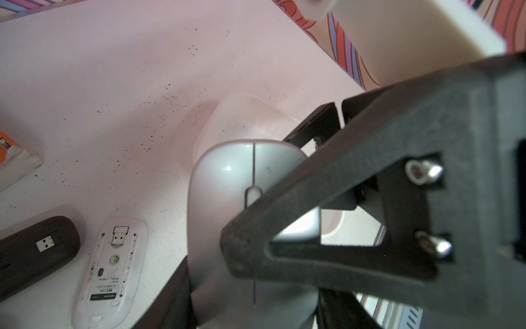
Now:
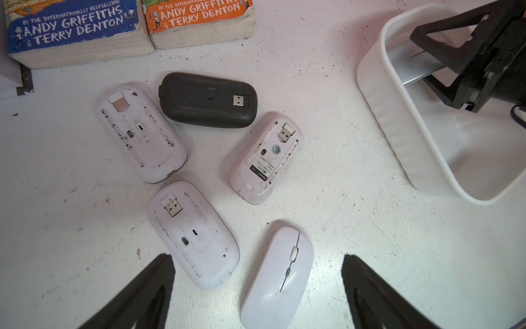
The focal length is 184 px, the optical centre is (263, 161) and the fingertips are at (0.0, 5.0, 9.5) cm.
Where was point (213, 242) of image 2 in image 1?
out of view
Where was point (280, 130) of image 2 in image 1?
[111, 237]
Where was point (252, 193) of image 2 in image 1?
[104, 321]
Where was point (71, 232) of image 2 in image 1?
out of view
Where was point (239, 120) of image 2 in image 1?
[56, 262]
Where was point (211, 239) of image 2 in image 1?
out of view
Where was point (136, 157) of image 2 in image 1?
out of view
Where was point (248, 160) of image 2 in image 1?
[85, 294]
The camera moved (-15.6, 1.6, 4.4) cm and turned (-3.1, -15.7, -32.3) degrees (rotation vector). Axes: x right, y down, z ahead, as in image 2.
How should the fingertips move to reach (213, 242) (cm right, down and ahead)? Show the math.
Same point in image 1: out of view, so can't triangulate
Estimated depth: about 19.3 cm
Right of the camera: about -5.3 cm
Down from the camera: about 7.9 cm
Offset = (right, down, depth) - fingertips = (-5.3, 7.9, 19.3) - (0.0, 5.0, 9.5) = (-5.3, 2.9, 9.8) cm
Between the fingers? no
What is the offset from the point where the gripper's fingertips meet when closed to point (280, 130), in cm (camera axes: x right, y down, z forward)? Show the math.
Same point in image 1: (111, 237)
Lens distortion: small
Without the rotation = (111, 237) rotated by (3.1, 15.7, 32.3) degrees = (170, 151)
Parallax in x = 170 - 280 = -110 px
Pixels from centre = 170 - 263 = -93 px
Depth = (focal length * move right - pixels from centre * move ahead) / parallax = (184 * (-15.6) - (-93) * 4.4) / (-110) = (-2870.4 - (-409.2)) / (-110) = -2461.2 / (-110) = 22.4 cm
Right of the camera: about 2.1 cm
Down from the camera: about -3.6 cm
Offset = (right, down, depth) - fingertips = (2.1, -3.6, 22.4) - (0.0, 5.0, 9.5) = (2.1, -8.6, 12.9) cm
Between the fingers? no
